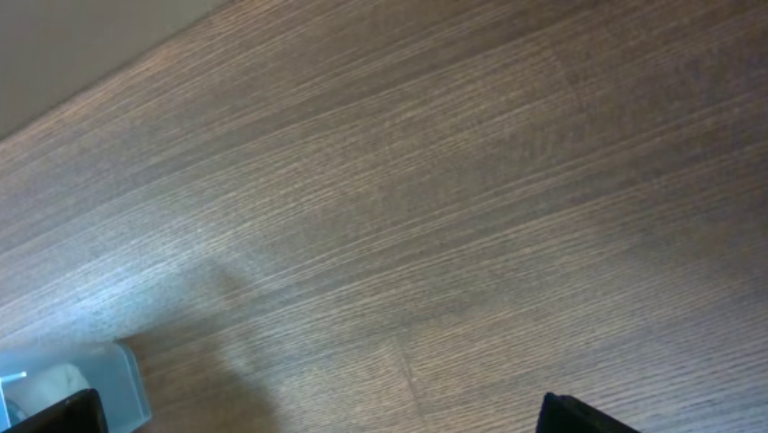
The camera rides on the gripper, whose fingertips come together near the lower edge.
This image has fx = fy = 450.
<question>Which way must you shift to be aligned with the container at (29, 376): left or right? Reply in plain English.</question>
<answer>My answer: left.</answer>
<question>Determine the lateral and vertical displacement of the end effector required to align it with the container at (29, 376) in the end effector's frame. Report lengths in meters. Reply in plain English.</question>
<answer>It's 0.175 m left and 0.102 m down.</answer>
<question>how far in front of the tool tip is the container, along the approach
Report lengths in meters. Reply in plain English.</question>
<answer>0.129 m or so.</answer>
